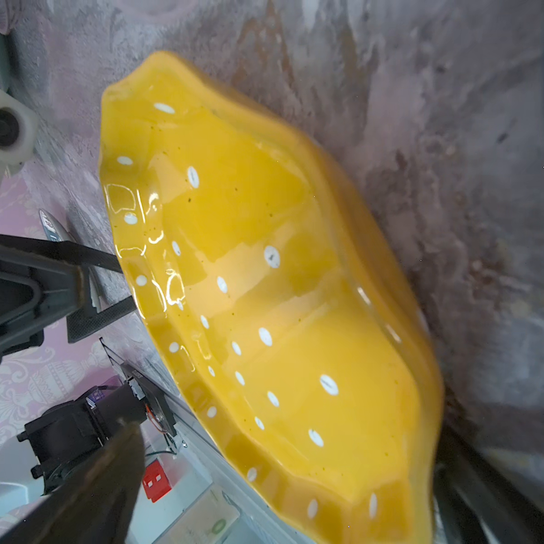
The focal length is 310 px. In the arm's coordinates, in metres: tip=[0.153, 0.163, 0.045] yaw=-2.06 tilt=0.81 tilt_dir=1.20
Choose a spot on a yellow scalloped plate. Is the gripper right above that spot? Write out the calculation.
Yellow scalloped plate: at (278, 307)
Where the gripper would land: (330, 388)
Error right in the picture: about -0.026 m
Error up in the picture: about 0.020 m
Picture right, in the arm's axes = (cos(yaw), sin(yaw)) = (cos(-2.06), sin(-2.06)) = (-0.470, -0.883)
Picture up, in the arm's axes = (-sin(yaw), cos(yaw)) = (0.883, -0.470)
Move = error right * picture right + error up * picture up = -0.026 * (-0.470, -0.883) + 0.020 * (0.883, -0.470) = (0.030, 0.014) m
Goal = tip + move = (0.153, 0.163) + (0.030, 0.014) = (0.183, 0.177) m
Distance to move = sqrt(0.030^2 + 0.014^2) = 0.033 m
Lined up (within 0.02 m)? 0.033 >= 0.02, so no
